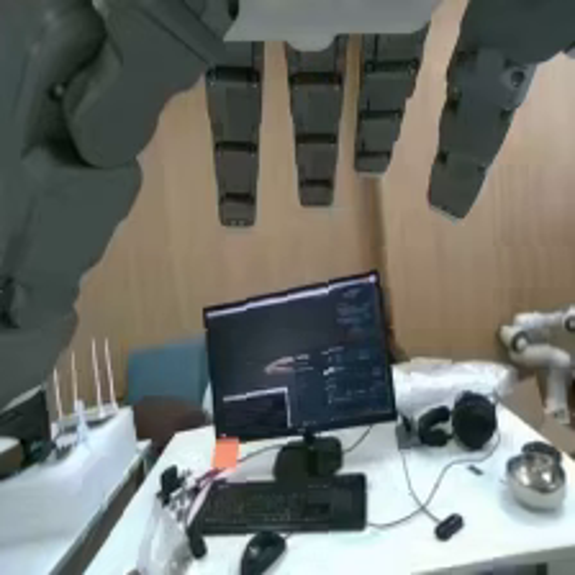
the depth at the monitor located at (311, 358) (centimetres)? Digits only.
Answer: 103.5
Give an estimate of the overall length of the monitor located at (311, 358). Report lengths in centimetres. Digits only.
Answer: 52.0
